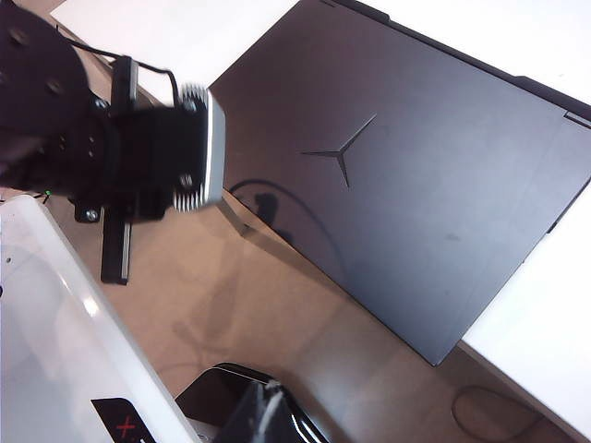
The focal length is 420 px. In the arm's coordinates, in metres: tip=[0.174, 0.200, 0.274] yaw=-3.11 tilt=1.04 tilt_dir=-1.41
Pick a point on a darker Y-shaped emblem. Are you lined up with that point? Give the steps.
Darker Y-shaped emblem: at (342, 152)
Spot straight below the gripper: (363, 423)
Gap right in the picture ≈ -0.007 m
Gap up in the picture ≈ 0.227 m
Picture right, in the arm's axes = (cos(yaw), sin(yaw)) = (cos(-3.11), sin(-3.11)) = (-1.000, -0.032)
Picture up, in the arm's axes = (-sin(yaw), cos(yaw)) = (0.032, -1.000)
Move = gap right · picture right + gap up · picture up = -0.007 · (-1.000, -0.032) + 0.227 · (0.032, -1.000) = (0.014, -0.227) m
New position = tip + move = (0.174, 0.200) + (0.014, -0.227) = (0.188, -0.027) m
Distance to move = √(0.014² + (-0.227)²) = 0.227 m
Lined up (within 0.02 m)? 0.227 ≥ 0.02, so no
